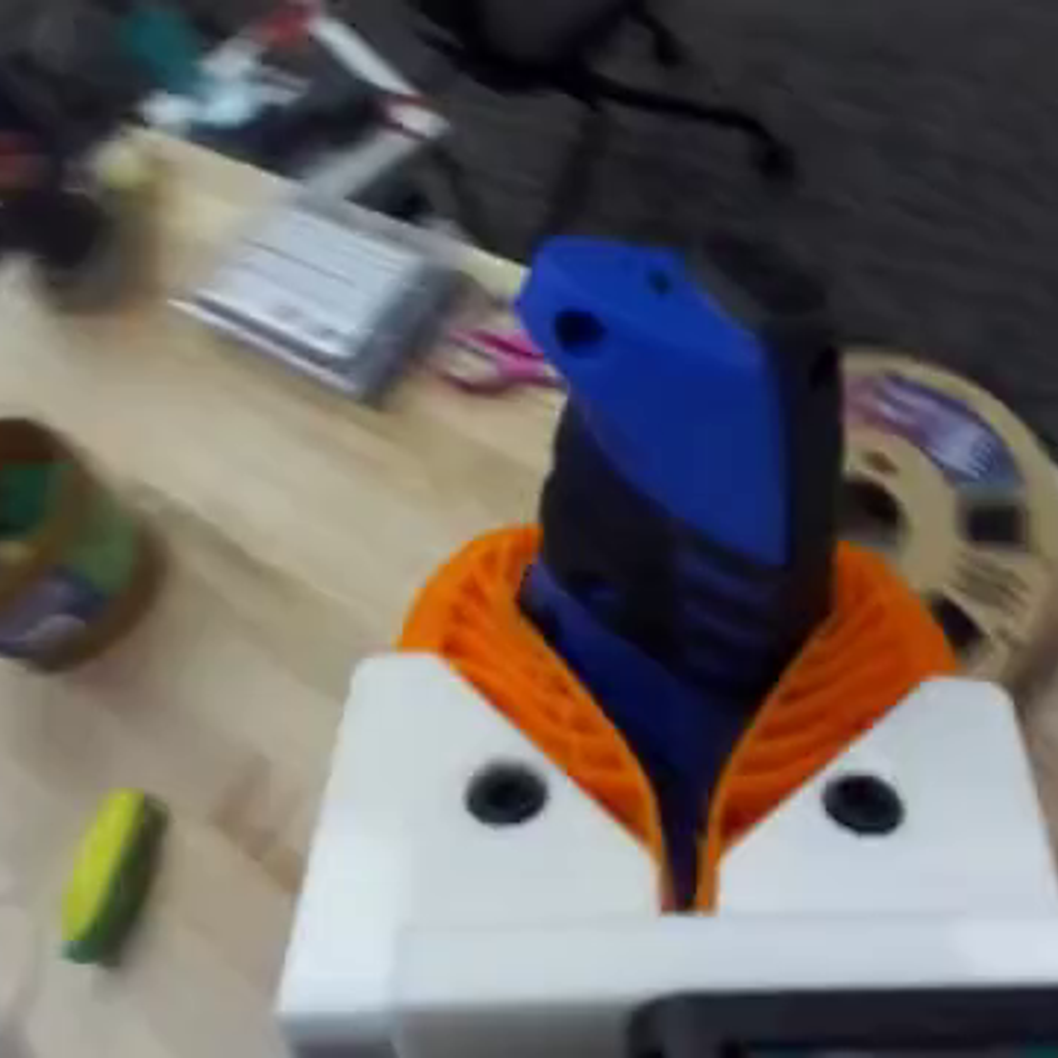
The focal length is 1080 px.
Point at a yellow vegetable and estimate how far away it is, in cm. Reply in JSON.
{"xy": [110, 877], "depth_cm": 57.9}
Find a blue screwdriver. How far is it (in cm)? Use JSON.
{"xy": [668, 412], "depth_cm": 16.4}
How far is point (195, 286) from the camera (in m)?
0.870
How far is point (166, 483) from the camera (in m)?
0.780
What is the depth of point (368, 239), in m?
0.824
